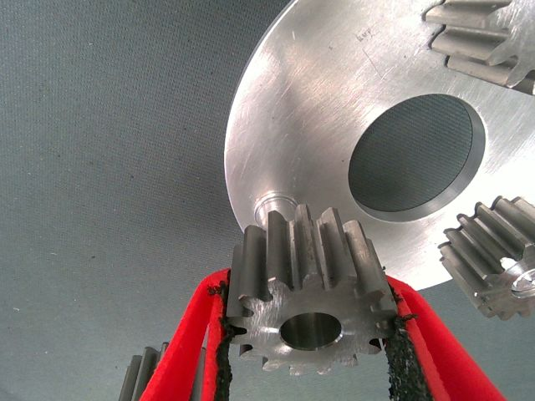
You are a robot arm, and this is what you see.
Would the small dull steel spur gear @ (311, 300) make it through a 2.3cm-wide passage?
no
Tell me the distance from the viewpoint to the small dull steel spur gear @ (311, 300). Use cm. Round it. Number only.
7
